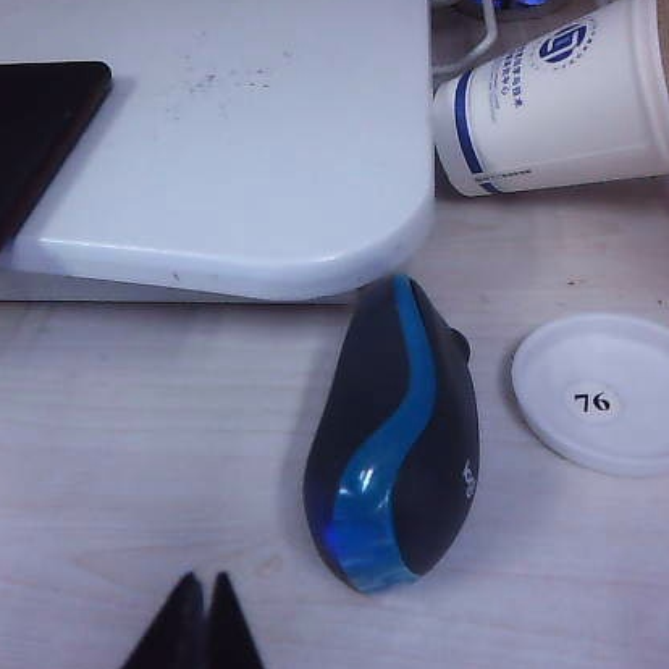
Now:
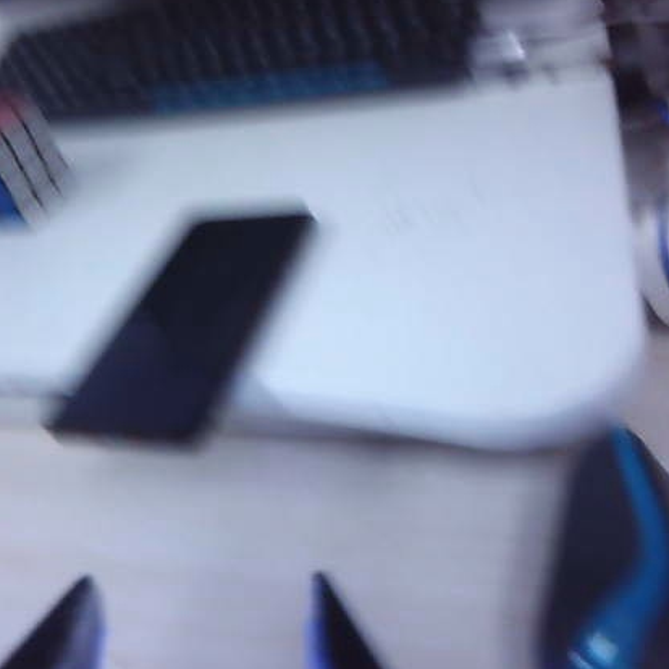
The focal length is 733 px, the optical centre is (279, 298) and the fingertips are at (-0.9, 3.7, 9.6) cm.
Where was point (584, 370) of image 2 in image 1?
[375, 226]
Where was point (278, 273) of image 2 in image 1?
[66, 127]
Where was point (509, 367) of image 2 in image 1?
[303, 221]
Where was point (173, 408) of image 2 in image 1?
out of view
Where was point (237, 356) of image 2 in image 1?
[14, 211]
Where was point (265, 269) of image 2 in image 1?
[52, 123]
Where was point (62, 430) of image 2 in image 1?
out of view
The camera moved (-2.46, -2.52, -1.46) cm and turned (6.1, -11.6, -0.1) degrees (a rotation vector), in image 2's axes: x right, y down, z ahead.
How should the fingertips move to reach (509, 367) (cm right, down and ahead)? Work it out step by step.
In image 1: (303, 221)
Lens distortion: small
With the camera's turn undone = (303, 221) rotated by (-6.1, 11.6, 0.1) degrees = (454, 299)
Shift in y = 299 − 367 = -68 px
Pixels from centre = 299 − 298 = 1 px
Depth = (focal length × move down − pixels from centre × move ahead) ÷ shift = (733 × (-2.52) − 1 × (-1.46)) ÷ (-68) = (-1847.16 − (-1.46)) ÷ (-68) = -1845.7 ÷ (-68) = 27.1 cm
Right of the camera = (x − centre x) × depth ÷ focal length = (509 − 279) × 27.1 ÷ 733 = 8.5 cm
Down from the camera = (y − centre y) × depth ÷ focal length = (367 − 298) × 27.1 ÷ 733 = 2.6 cm
From the fingertips = (right, down, depth) − fingertips = (8.5, 2.6, 27.1) − (-0.9, 3.7, 9.6) = (9.4, -1.1, 17.5) cm
Between the fingers? no
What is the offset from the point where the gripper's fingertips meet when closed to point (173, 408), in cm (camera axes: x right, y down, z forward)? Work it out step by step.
In image 1: out of view, so can't triangulate
Estimated depth ≈ 29.0 cm
Right of the camera = (x − centre x) × depth ÷ focal length = (173 − 279) × 29.0 ÷ 733 = -4.2 cm
Down from the camera = (y − centre y) × depth ÷ focal length = (408 − 298) × 29.0 ÷ 733 = 4.4 cm
From the fingertips = (right, down, depth) − fingertips = (-4.2, 4.4, 29.0) − (-0.9, 3.7, 9.6) = (-3.3, 0.7, 19.4) cm
Between the fingers? no
